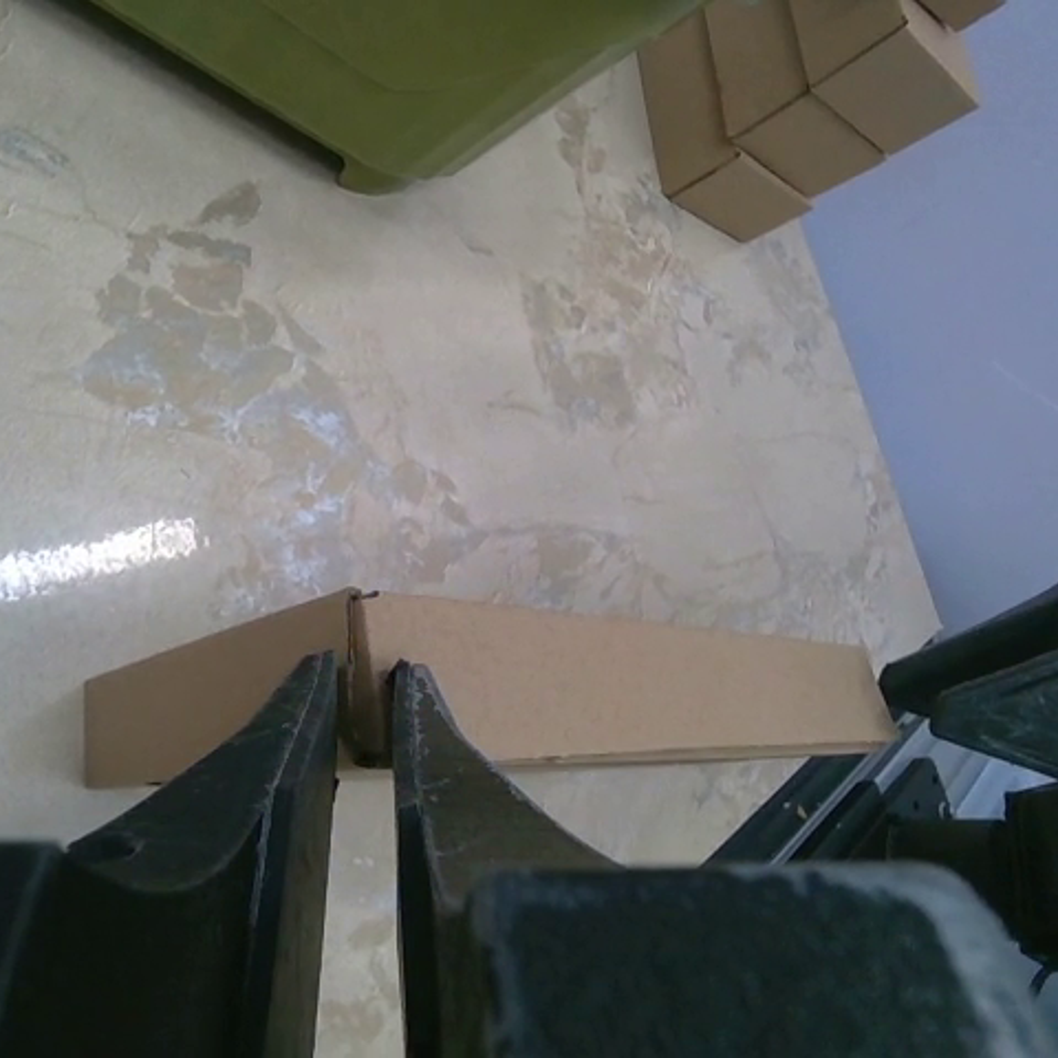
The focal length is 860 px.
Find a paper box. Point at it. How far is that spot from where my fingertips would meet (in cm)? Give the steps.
Where the fingertips would meet: at (362, 678), depth: about 14.8 cm
Paper box: at (618, 686), depth: about 18.5 cm
Forward = object depth - fingertip depth = 18.5 - 14.8 = 3.7 cm
Right of the fingertips: about 5.3 cm
Down from the fingertips: about 0.8 cm
Distance = sqrt(forward^2 + right^2 + down^2) = sqrt(3.7^2 + 5.3^2 + 0.8^2) = 6.5 cm
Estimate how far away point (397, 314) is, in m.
0.36
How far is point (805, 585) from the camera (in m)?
0.54
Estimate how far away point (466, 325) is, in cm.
39.1
